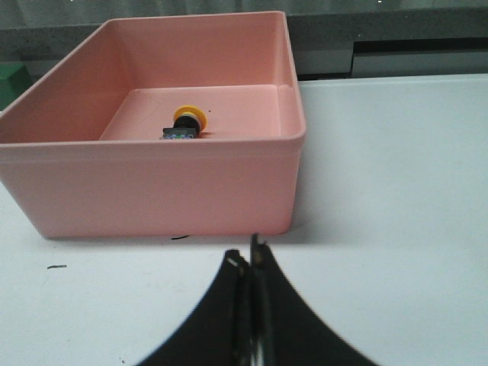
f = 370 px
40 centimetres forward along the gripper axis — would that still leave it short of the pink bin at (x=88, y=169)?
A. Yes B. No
B.
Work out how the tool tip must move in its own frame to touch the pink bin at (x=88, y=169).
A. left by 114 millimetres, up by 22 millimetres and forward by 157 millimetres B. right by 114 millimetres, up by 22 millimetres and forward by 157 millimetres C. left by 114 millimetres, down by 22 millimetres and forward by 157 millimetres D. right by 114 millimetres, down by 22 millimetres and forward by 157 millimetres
C.
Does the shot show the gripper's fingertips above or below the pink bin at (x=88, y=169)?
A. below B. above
A.
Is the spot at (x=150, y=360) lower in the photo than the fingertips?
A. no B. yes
B.
